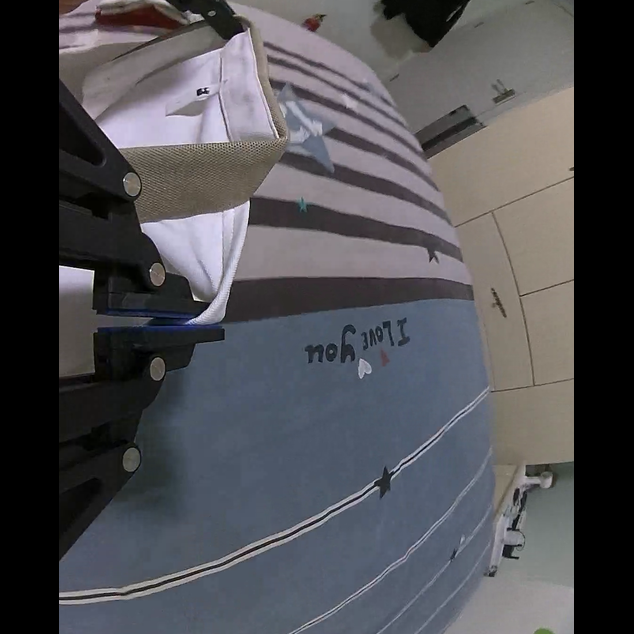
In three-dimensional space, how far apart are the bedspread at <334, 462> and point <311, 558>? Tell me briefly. Approximately 11.9cm.
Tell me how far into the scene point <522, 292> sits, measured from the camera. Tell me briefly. 101.0cm, roughly.
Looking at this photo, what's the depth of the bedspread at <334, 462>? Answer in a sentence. The bedspread at <334, 462> sits about 28.7cm away.
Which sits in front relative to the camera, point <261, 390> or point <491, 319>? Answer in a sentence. Pretty sure it's point <261, 390>.
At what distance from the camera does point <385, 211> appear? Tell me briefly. Somewhere near 46.7cm.
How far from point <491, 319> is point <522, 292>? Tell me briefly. Approximately 19.1cm.
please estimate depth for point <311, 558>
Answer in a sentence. The depth is 23.9cm.
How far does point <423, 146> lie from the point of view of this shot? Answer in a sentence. The camera is 137.0cm from point <423, 146>.
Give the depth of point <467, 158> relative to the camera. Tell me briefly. Estimated at 110.5cm.
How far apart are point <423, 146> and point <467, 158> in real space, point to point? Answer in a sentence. My estimate is 35.7cm.
